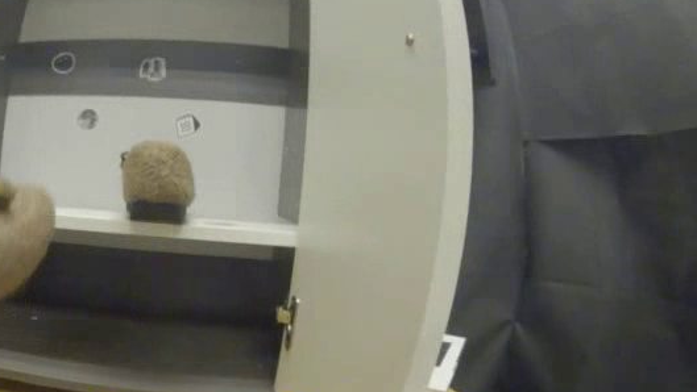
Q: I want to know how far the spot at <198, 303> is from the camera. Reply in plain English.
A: That's 626 mm.
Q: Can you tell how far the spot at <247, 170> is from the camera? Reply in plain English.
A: Looks like 677 mm.
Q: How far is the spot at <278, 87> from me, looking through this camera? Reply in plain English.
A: 688 mm from the camera.
